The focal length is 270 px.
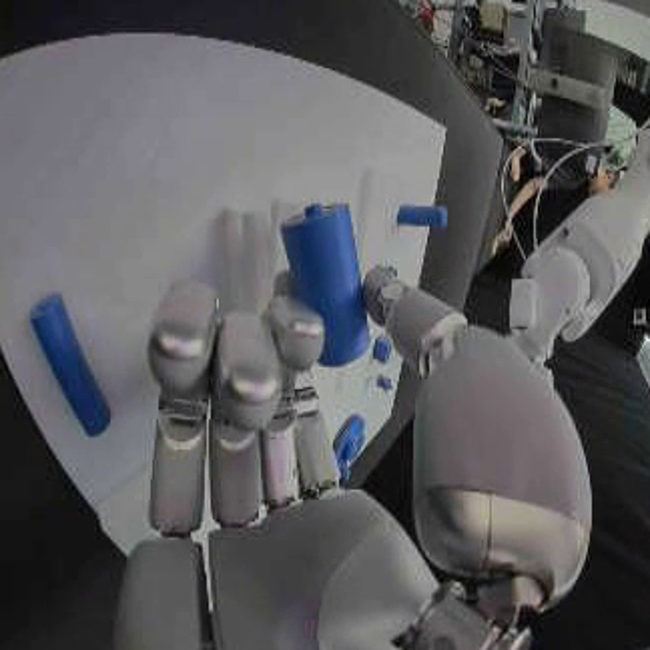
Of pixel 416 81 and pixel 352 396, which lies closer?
pixel 416 81

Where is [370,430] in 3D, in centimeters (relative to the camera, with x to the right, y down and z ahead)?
(7.1, 13.4, 41.3)

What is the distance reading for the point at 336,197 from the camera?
0.18 metres

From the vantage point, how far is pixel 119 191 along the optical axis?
87mm

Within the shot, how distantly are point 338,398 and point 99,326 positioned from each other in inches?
9.03

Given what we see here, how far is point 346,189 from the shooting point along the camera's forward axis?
0.18 metres

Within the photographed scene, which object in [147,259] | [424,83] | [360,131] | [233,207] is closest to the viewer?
[147,259]

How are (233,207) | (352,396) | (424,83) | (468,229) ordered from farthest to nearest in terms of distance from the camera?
1. (468,229)
2. (352,396)
3. (424,83)
4. (233,207)

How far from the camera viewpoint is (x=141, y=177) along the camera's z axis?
92 millimetres

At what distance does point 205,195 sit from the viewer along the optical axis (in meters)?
0.12

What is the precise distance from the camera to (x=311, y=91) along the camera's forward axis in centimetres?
13.6

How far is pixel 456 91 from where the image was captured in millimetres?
270

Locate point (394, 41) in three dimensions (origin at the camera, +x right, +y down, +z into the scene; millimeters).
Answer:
(52, -183, 167)

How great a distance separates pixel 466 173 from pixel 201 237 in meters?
0.42

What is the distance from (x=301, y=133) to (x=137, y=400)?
147mm

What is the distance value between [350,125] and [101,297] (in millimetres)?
166

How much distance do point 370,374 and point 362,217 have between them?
170mm

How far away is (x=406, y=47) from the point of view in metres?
0.18

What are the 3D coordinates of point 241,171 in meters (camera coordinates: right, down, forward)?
(-0.042, -0.062, 0.125)

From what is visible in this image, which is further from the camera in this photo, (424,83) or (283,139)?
(424,83)

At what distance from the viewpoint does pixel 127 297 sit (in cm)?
10.3

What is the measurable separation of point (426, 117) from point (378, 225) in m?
0.12

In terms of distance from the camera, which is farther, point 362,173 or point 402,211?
point 402,211
